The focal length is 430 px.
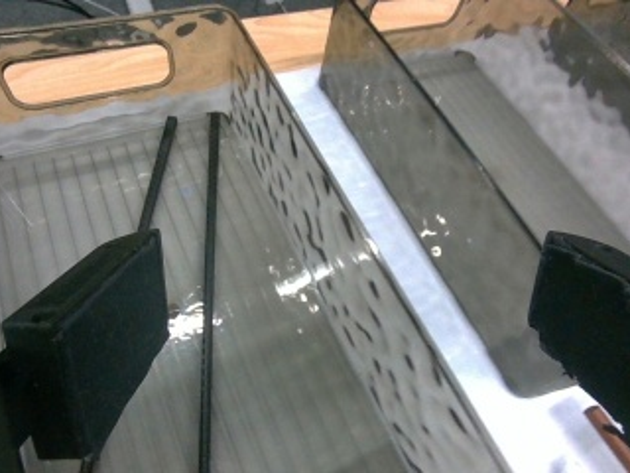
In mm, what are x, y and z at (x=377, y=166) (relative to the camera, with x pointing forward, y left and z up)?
(281, -41, 46)

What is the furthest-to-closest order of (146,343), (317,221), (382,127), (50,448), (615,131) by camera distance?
(615,131)
(382,127)
(317,221)
(146,343)
(50,448)

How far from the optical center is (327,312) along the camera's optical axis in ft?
0.750

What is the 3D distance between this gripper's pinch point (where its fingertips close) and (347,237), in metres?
0.070

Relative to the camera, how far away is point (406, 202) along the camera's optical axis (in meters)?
0.264

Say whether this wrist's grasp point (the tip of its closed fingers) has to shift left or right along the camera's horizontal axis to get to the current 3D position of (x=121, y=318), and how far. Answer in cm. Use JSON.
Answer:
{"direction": "left", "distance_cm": 4.3}

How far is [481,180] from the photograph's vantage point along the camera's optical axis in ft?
0.660

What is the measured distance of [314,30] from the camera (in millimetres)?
386

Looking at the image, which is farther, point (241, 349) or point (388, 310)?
point (241, 349)

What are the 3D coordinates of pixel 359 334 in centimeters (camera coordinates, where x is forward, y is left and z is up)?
(20.2, -2.1, -4.6)

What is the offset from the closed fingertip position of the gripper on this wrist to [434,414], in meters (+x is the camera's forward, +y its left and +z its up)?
(0.049, -0.037, -0.060)

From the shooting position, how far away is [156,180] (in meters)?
0.246

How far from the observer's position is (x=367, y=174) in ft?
0.942

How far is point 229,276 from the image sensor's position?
0.230m

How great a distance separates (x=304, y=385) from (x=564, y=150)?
0.859 ft

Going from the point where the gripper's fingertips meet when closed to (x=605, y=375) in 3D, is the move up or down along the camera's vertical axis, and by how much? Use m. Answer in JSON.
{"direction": "down", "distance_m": 0.017}

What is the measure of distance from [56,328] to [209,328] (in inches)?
6.21

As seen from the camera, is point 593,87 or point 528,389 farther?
point 593,87

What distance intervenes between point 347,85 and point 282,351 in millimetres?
178

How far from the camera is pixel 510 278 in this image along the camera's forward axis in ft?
0.668

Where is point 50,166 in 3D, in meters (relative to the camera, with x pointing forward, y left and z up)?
(0.245, 0.154, 0.041)

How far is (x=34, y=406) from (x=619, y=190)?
34.7 centimetres

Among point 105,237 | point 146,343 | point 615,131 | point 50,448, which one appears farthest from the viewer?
point 615,131

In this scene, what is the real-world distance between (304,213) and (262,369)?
0.263 feet

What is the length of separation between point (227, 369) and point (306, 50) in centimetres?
28.0

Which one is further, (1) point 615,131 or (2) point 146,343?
(1) point 615,131

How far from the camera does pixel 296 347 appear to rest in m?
0.218
